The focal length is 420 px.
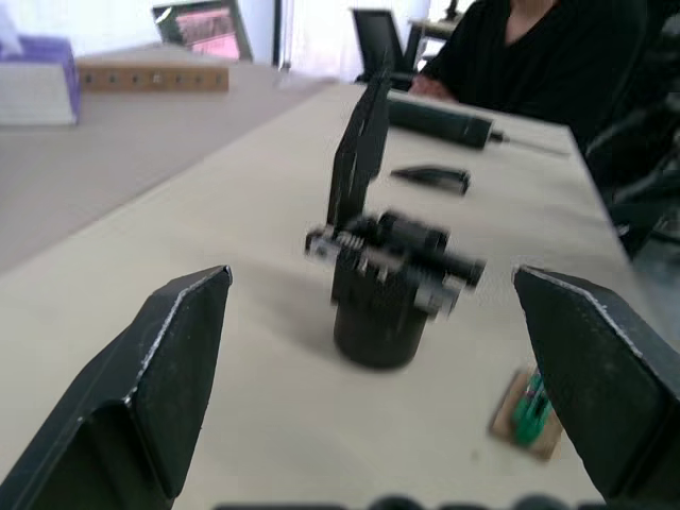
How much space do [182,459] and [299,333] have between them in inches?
6.30

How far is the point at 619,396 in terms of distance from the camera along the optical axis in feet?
0.212

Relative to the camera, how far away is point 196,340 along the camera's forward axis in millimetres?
77

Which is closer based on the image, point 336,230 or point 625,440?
point 625,440

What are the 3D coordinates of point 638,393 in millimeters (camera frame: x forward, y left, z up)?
(61, -46, -21)

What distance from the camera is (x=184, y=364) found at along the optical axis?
0.235ft

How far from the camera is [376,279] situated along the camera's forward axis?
0.580ft

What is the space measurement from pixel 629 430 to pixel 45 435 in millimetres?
85

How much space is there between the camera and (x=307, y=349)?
222mm

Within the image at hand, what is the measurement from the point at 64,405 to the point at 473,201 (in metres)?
0.388

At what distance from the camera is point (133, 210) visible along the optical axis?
31.8 cm

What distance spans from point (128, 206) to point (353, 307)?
0.224 meters

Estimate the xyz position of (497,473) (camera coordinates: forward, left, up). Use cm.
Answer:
(17.6, -7.0, -9.5)

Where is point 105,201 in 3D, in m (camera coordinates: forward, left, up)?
(0.325, 0.181, 0.041)

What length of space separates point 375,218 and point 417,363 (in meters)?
0.081

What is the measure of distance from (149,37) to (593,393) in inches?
41.22

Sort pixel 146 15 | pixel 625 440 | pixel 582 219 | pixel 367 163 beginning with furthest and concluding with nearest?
pixel 146 15, pixel 582 219, pixel 367 163, pixel 625 440

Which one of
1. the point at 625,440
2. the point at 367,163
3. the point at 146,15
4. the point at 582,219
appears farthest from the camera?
the point at 146,15

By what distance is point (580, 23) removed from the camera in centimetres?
83.4

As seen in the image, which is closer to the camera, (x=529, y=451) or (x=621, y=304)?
(x=621, y=304)

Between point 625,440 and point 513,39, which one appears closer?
point 625,440

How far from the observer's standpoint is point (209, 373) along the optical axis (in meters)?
0.085

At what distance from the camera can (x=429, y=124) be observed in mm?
543
